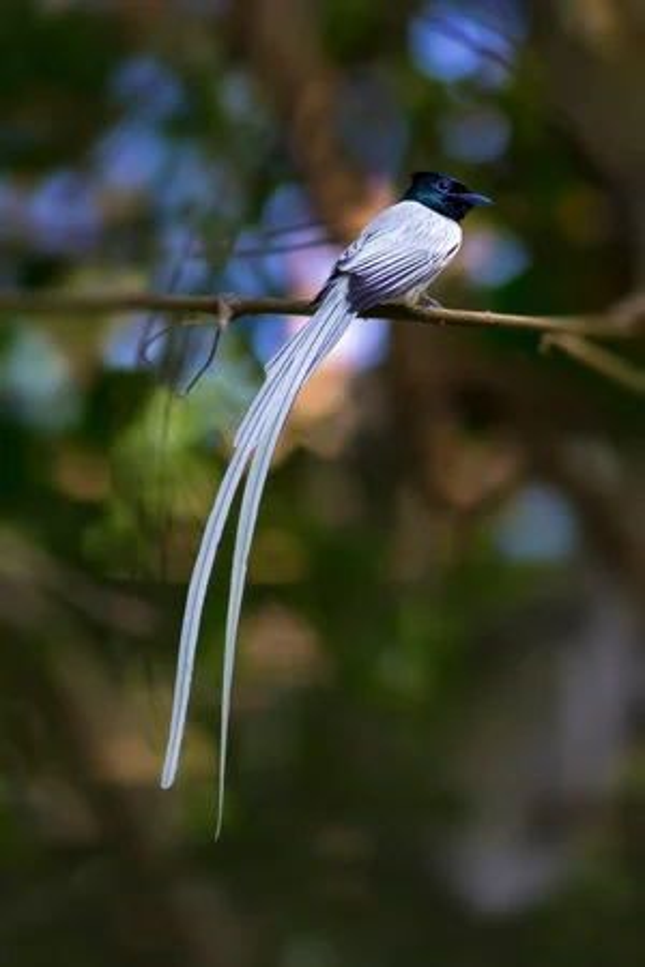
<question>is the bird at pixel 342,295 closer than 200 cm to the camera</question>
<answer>Yes</answer>
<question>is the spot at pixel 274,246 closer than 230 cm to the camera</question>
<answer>Yes</answer>
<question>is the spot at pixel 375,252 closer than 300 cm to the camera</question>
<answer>Yes</answer>
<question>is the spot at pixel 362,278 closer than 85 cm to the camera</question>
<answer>No</answer>
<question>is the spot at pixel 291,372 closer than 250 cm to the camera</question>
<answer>Yes</answer>
